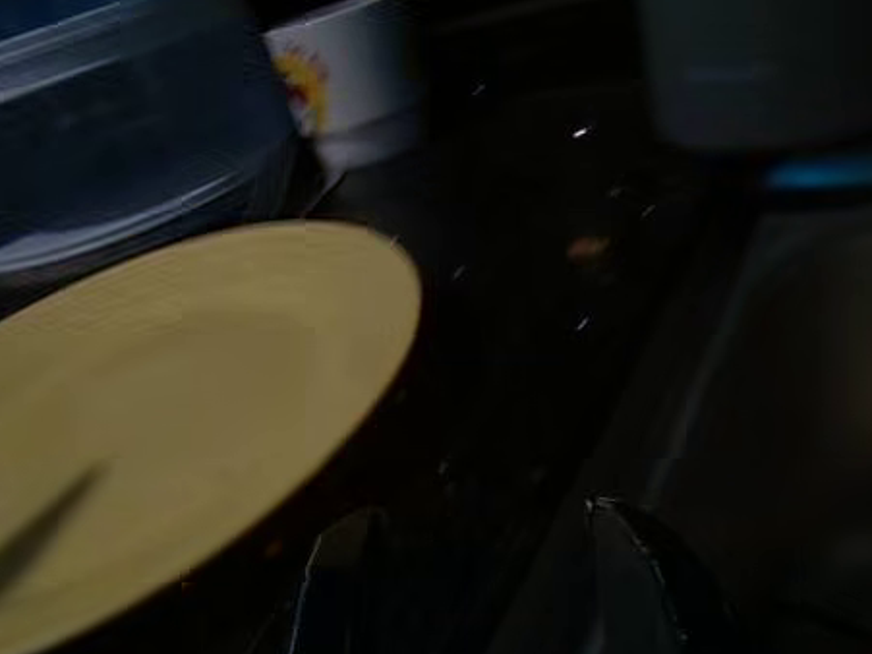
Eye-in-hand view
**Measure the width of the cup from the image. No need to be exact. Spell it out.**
seventy-one millimetres

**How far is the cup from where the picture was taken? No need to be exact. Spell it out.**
four hundred sixteen millimetres

